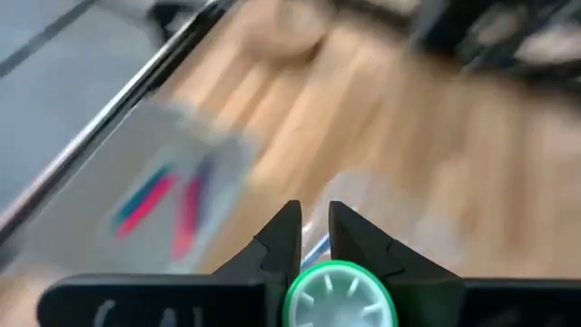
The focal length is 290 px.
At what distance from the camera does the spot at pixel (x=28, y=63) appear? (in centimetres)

Around 138.0 cm.

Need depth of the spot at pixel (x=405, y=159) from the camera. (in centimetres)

Its depth is about 40.7 cm.

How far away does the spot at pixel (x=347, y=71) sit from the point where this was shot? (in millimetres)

Roughly 469 mm from the viewpoint.

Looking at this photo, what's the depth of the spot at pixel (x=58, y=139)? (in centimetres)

Around 122.6 cm.

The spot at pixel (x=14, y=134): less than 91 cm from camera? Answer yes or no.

No.

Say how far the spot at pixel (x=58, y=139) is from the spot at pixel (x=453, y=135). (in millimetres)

The distance is about 1462 mm.

